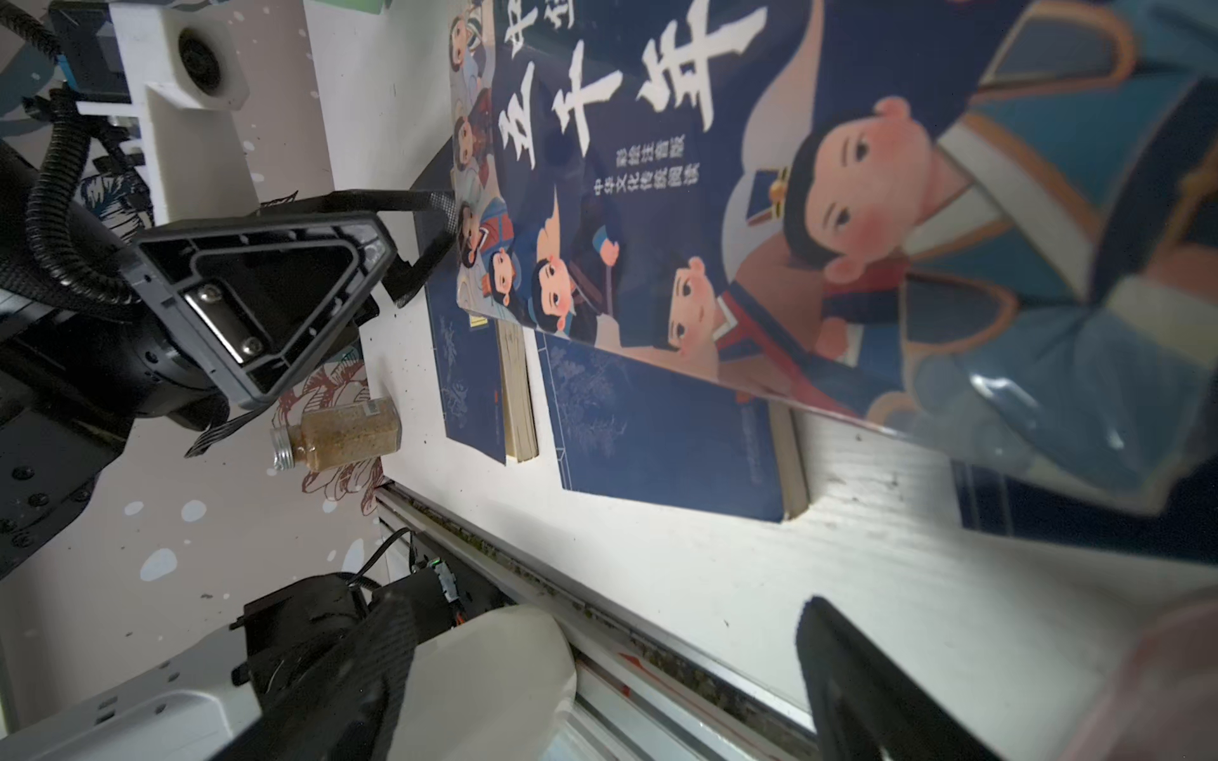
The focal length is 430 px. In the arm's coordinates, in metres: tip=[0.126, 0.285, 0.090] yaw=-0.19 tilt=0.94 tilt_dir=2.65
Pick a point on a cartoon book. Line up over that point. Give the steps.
Cartoon book: pixel (877, 212)
Spot straight below the gripper: (760, 520)
Error right in the image ~ 0.031 m
Error up in the image ~ 0.079 m
Image right, in the arm's axes = (cos(yaw), sin(yaw)) = (cos(-0.19), sin(-0.19)) = (0.982, -0.189)
Image up, in the arm's axes = (-sin(yaw), cos(yaw)) = (0.189, 0.982)
Move = error right * image right + error up * image up = 0.031 * (0.982, -0.189) + 0.079 * (0.189, 0.982) = (0.045, 0.072) m
Target = tip + move = (0.126, 0.285) + (0.045, 0.072) = (0.171, 0.357) m
Distance to move = sqrt(0.045**2 + 0.072**2) = 0.085 m
Lined up already (within 0.02 m)? 0.085 >= 0.02, so no
